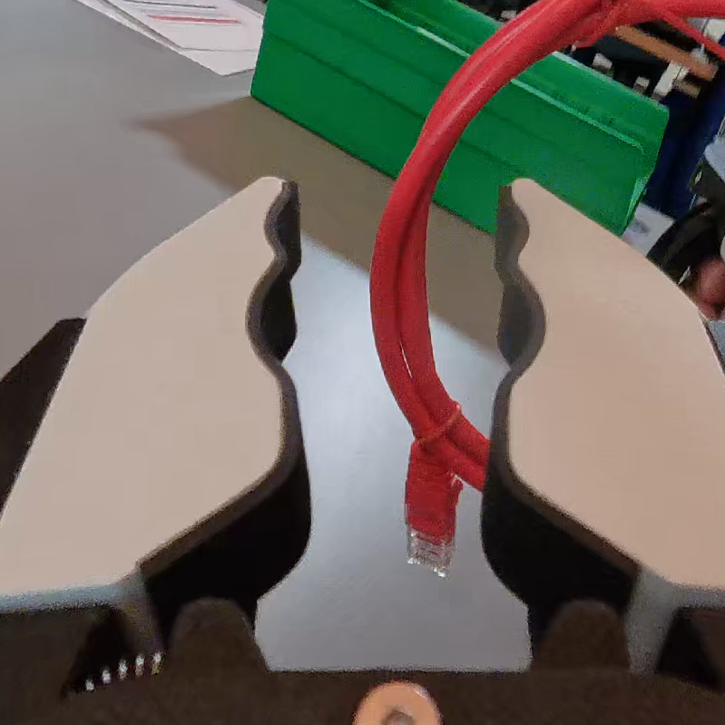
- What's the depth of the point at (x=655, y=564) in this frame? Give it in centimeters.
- 6.7cm
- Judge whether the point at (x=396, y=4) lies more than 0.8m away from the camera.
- no
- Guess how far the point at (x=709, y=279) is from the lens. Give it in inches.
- 8.9in
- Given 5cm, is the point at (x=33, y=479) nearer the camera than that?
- no
